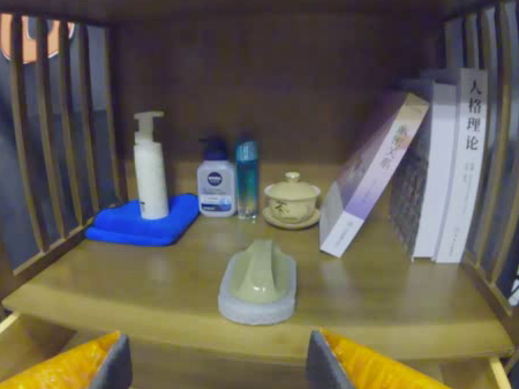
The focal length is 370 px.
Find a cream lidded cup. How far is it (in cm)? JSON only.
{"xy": [292, 201], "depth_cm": 51.4}
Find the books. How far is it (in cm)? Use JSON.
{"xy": [442, 164], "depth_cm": 37.1}
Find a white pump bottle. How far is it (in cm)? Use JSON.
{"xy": [150, 166], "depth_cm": 54.3}
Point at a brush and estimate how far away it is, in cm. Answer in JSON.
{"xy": [258, 285], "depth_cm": 32.4}
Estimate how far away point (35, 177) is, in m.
0.42
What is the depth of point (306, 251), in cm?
46.8
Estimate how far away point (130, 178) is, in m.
0.64
